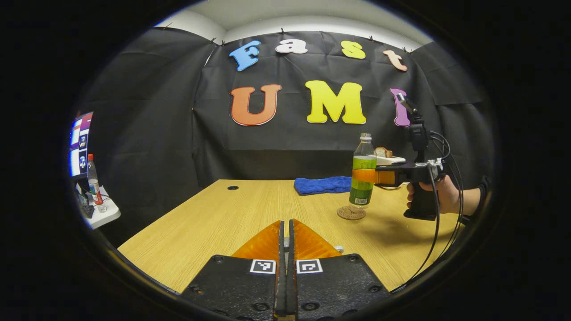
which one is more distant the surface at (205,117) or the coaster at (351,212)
the surface at (205,117)
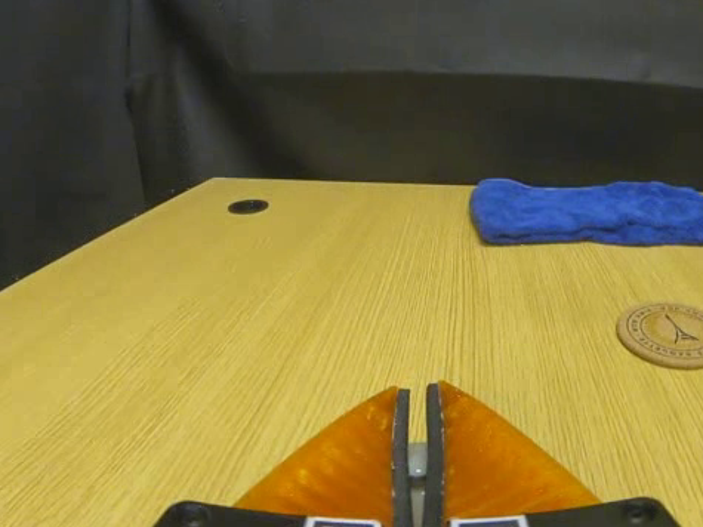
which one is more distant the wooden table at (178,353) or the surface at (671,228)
the surface at (671,228)
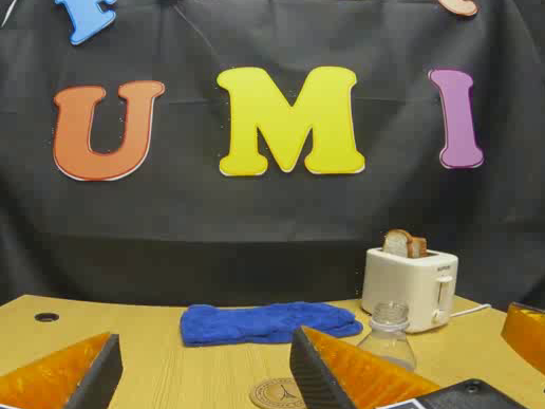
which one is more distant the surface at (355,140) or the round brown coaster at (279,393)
the surface at (355,140)
